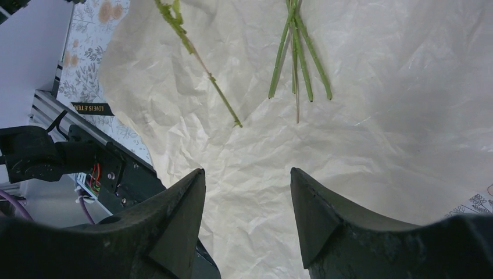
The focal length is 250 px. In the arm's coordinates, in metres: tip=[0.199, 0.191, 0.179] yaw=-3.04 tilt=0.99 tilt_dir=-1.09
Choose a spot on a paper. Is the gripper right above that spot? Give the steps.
Paper: pixel (390, 142)
Spot straight below the gripper: (319, 160)
Offset right in the picture ≈ 0.075 m
Offset up in the picture ≈ 0.019 m
Picture right, in the arm's axes = (cos(yaw), sin(yaw)) = (cos(-3.04), sin(-3.04)) = (-0.995, -0.101)
Picture up, in the arm's axes = (-sin(yaw), cos(yaw)) = (0.101, -0.995)
Move = offset right × picture right + offset up × picture up = 0.075 × (-0.995, -0.101) + 0.019 × (0.101, -0.995) = (-0.073, -0.026) m
New position = tip + move = (0.199, 0.191) + (-0.073, -0.026) = (0.126, 0.165) m
Distance to move = √((-0.073)² + (-0.026)²) = 0.077 m
Lined up (within 0.02 m)? 0.077 ≥ 0.02, so no
